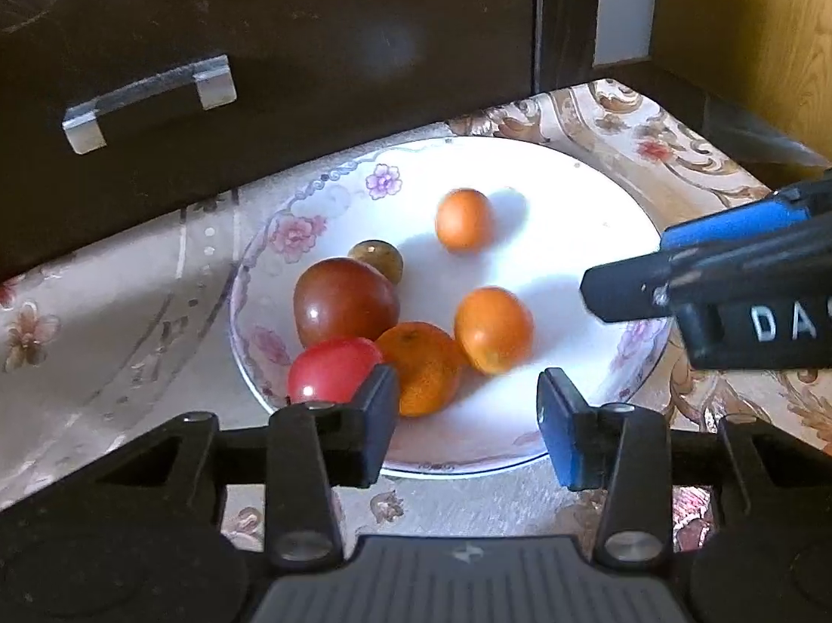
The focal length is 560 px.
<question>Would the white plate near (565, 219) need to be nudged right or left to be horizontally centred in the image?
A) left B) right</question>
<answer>A</answer>
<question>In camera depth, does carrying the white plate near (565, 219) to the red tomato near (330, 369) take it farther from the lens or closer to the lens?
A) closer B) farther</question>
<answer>A</answer>
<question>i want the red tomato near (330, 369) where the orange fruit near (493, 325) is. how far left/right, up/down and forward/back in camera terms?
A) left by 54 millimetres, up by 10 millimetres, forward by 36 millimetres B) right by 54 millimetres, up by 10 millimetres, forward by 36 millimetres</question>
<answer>B</answer>
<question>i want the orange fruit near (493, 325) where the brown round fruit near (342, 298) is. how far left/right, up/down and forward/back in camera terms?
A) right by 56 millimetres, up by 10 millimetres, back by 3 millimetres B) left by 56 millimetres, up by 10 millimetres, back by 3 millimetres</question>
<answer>B</answer>
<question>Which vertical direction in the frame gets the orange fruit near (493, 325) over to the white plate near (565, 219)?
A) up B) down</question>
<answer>A</answer>
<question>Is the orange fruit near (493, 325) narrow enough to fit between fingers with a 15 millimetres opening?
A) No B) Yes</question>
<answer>A</answer>
